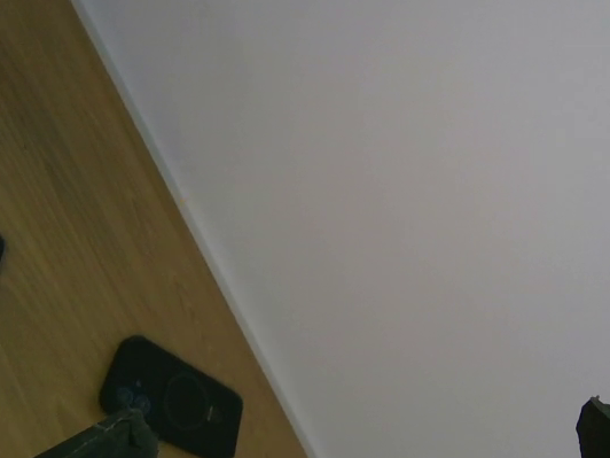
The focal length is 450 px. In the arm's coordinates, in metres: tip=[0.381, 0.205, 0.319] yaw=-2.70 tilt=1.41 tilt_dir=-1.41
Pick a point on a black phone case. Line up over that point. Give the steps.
Black phone case: pixel (194, 412)
Spot straight below the gripper: left of the picture
Error right in the picture ≈ 0.176 m
Error up in the picture ≈ 0.167 m
Picture right, in the arm's axes = (cos(yaw), sin(yaw)) = (cos(-2.70), sin(-2.70)) = (-0.904, -0.427)
Picture up, in the arm's axes = (-sin(yaw), cos(yaw)) = (0.427, -0.904)
Move = error right * picture right + error up * picture up = 0.176 * (-0.904, -0.427) + 0.167 * (0.427, -0.904) = (-0.088, -0.226) m
Target = tip + move = (0.381, 0.205) + (-0.088, -0.226) = (0.293, -0.021) m
Distance to move = sqrt((-0.088)^2 + (-0.226)^2) = 0.243 m
Lined up before moving (within 0.02 m)? 0.243 >= 0.02, so no
